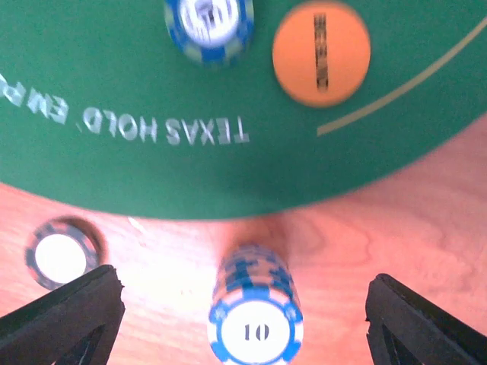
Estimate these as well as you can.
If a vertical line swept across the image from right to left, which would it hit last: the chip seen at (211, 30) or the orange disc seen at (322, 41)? The chip.
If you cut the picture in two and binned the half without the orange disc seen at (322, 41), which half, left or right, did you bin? Left.
